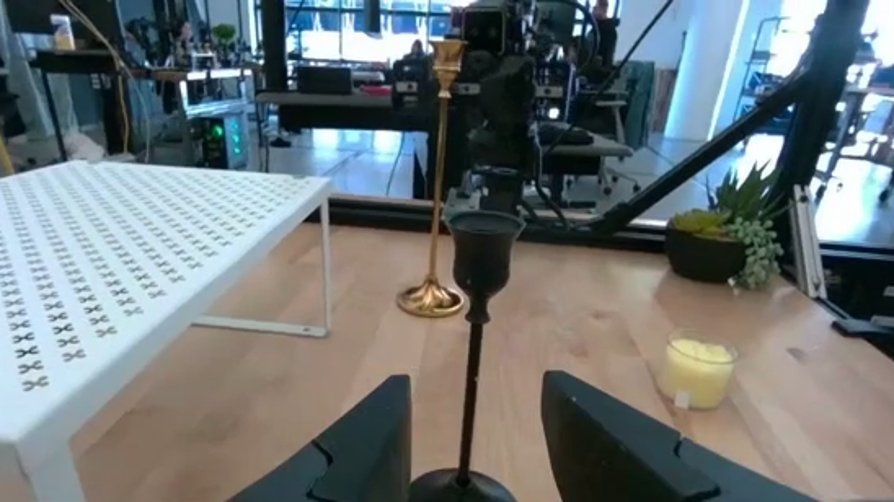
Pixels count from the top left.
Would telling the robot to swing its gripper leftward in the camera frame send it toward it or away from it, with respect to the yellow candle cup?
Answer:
away from it
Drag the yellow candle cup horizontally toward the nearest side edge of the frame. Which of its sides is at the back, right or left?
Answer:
left
